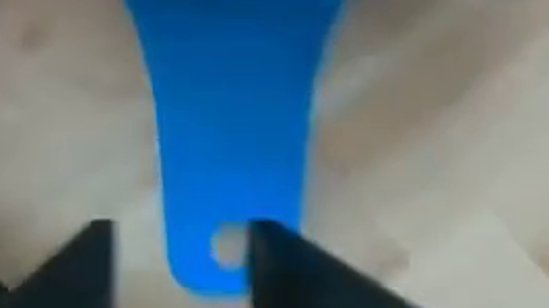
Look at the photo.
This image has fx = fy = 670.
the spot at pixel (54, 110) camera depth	146 millimetres
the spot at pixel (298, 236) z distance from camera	102 millimetres
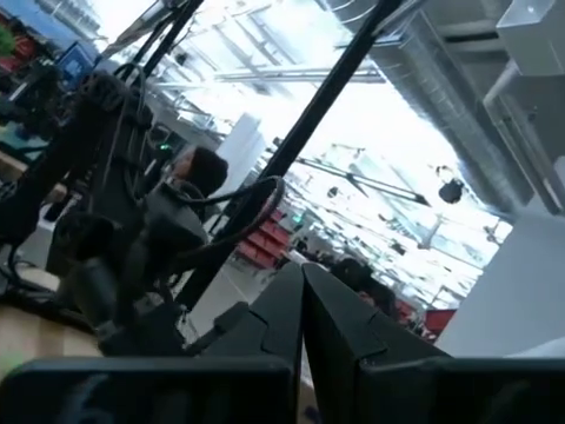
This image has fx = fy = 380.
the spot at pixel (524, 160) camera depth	2973 millimetres
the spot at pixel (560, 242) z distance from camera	3291 millimetres
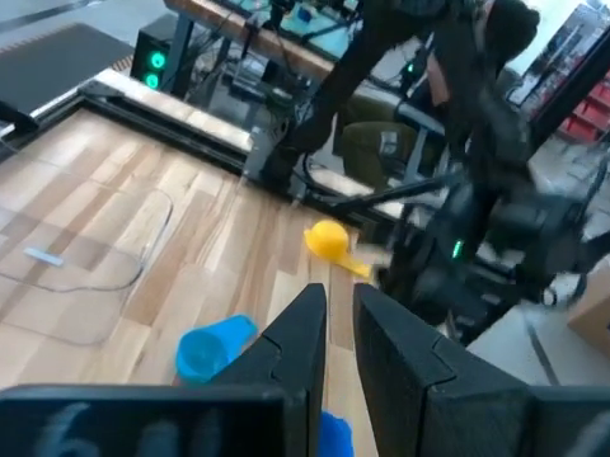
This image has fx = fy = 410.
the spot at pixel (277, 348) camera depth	68 millimetres
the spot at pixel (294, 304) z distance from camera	92 millimetres
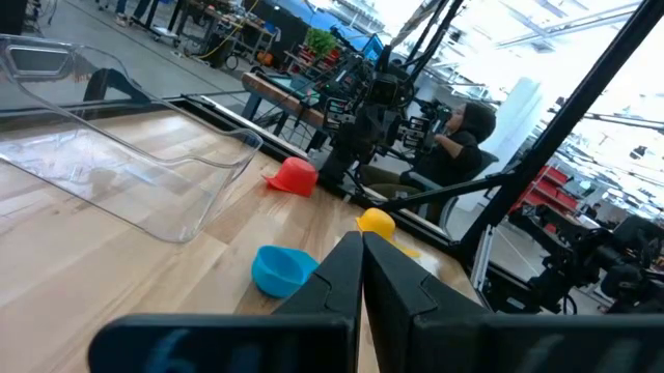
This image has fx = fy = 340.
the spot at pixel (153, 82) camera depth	3244 millimetres
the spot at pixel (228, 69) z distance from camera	4941 millimetres
